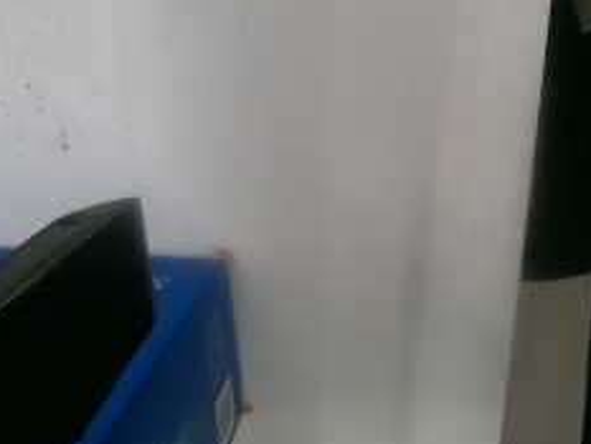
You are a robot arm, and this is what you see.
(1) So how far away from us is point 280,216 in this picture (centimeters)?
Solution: Approximately 27.1 centimeters.
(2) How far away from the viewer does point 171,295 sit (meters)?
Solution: Approximately 0.252 meters.
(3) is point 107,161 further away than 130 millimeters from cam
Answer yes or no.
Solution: Yes.
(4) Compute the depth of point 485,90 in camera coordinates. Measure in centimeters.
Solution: Approximately 22.9 centimeters.
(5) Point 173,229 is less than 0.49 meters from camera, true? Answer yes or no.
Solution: Yes.
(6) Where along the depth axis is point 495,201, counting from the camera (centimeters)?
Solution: Approximately 24.7 centimeters.
